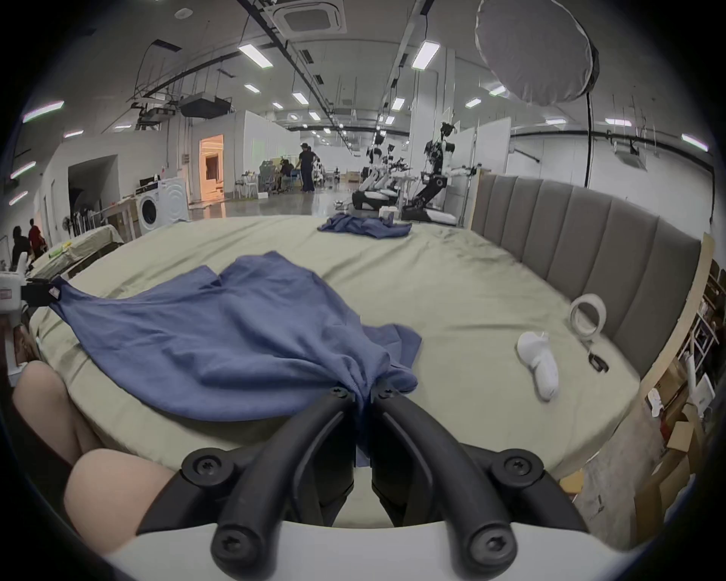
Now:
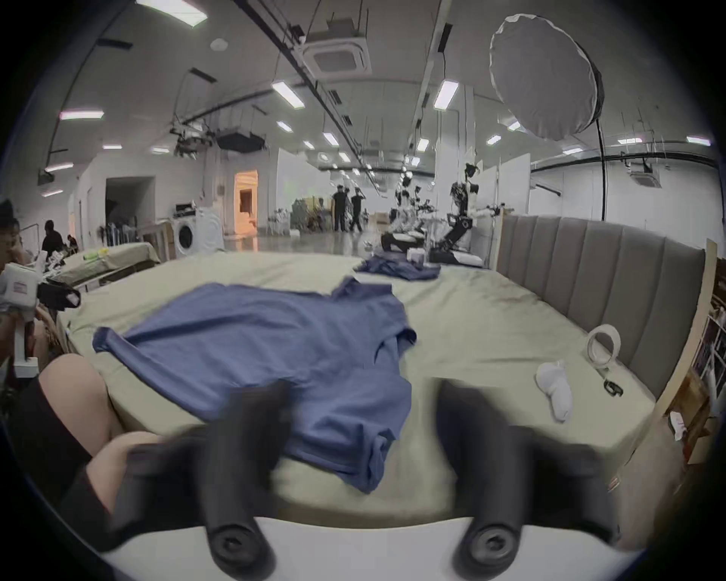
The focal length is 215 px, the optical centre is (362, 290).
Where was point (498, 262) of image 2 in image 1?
[473, 221]
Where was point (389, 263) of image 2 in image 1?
[355, 220]
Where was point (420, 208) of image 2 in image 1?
[393, 167]
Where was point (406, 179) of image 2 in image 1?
[379, 138]
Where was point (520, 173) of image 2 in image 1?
[499, 136]
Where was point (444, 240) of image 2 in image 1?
[417, 197]
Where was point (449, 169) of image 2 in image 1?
[424, 129]
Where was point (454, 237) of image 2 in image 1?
[428, 195]
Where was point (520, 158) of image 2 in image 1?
[500, 122]
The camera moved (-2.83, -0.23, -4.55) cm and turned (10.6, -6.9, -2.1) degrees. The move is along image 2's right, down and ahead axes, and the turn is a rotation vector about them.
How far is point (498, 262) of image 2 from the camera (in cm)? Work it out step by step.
Same point in image 1: (473, 221)
Lens distortion: too large to triangulate
Depth ≈ 111.9 cm
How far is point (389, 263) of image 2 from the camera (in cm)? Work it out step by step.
Same point in image 1: (355, 220)
Lens distortion: small
Corrected for the turn = (355, 220) rotated by (-10.6, 6.9, 2.1) degrees = (383, 262)
Parallax in x = 383 - 389 = -6 px, too small to triangulate
Depth ≈ 89.1 cm
